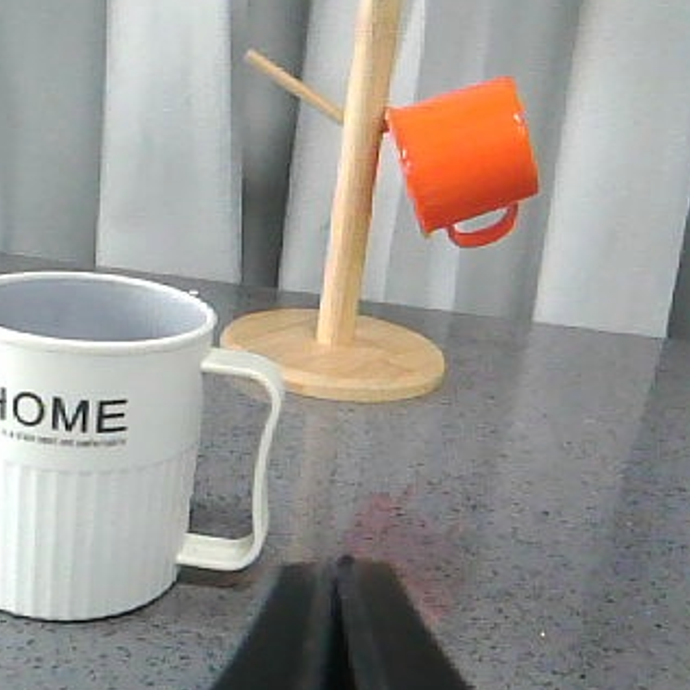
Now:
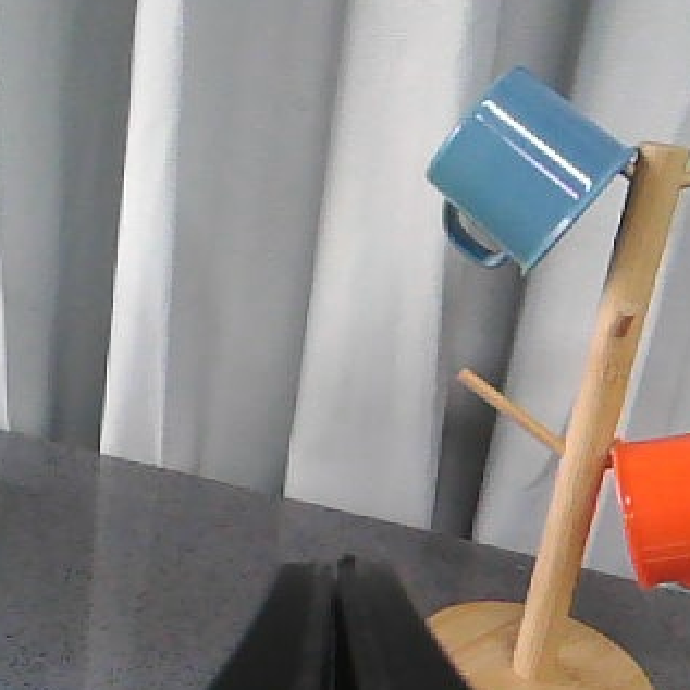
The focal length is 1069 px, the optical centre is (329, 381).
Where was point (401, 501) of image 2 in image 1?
[209, 257]
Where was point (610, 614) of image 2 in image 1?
[403, 319]
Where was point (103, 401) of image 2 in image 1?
out of view
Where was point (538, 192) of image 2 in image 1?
out of view
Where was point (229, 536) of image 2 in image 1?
hidden
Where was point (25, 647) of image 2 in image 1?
out of view
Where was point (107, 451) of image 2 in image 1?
out of view
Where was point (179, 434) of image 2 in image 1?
out of view
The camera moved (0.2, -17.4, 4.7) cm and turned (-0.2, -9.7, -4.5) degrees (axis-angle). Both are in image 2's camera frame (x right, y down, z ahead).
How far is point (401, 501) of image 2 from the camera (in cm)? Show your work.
Same point in image 1: (209, 257)
Lens distortion: small
Corrected for the turn = (209, 257) rotated by (0.2, 9.7, 4.5) degrees = (401, 252)
Shift in y = 252 - 501 = -249 px
Pixels from centre = 252 - 381 = -129 px
Depth = (focal length * move down - pixels from centre * move ahead) / shift = (1069 * (-17.4) - (-129) * 4.7) / (-249) = (-18600.6 - (-606.3)) / (-249) = -17994.3 / (-249) = 72.3 cm
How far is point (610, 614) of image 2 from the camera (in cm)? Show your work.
Same point in image 1: (403, 319)
Lens distortion: small
Corrected for the turn = (403, 319) rotated by (0.2, 9.7, 4.5) degrees = (594, 327)
Shift in y = 327 - 614 = -287 px
Pixels from centre = 327 - 381 = -54 px
Depth = (focal length * move down - pixels from centre * move ahead) / shift = (1069 * (-17.4) - (-54) * 4.7) / (-287) = (-18600.6 - (-253.8)) / (-287) = -18346.8 / (-287) = 63.9 cm
